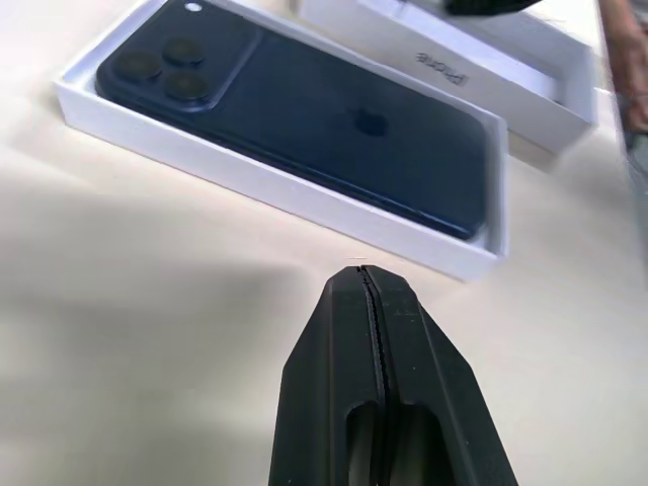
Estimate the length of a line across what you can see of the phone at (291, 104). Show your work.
Real span: about 14.6 cm
Edges: (128, 38), (485, 184)
Span in pixels = sqrt((485 - 128)^2 + (184 - 38)^2) = 386 px
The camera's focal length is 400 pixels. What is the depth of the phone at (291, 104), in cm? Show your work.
Depth = focal length * real span / span in pixels = 400 * 14.6 / 386 = 15.1 cm
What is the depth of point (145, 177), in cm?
13.7
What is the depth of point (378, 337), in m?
0.07
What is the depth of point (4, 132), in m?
0.13
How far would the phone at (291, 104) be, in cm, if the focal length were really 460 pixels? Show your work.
Depth = focal length * real span / span in pixels = 460 * 14.6 / 386 = 17.4 cm
